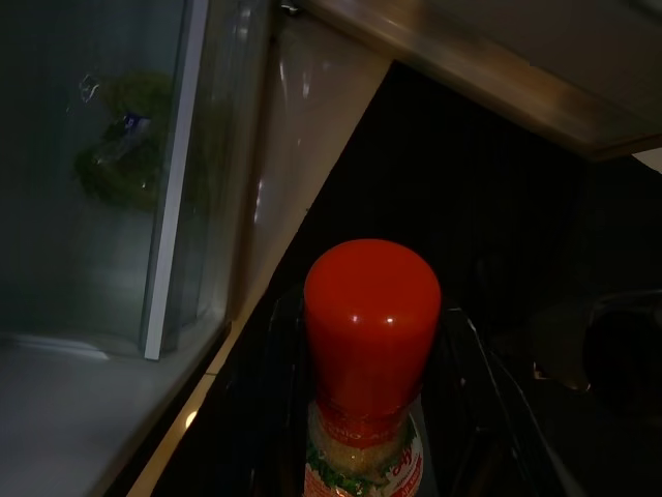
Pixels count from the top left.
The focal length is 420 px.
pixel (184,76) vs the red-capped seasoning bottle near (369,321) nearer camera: the red-capped seasoning bottle near (369,321)
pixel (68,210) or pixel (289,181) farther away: pixel (289,181)
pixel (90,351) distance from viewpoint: 0.32 metres
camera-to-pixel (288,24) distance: 0.60 metres
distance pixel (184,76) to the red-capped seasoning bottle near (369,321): 0.28 metres
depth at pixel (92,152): 0.44 metres
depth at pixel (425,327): 0.07 metres
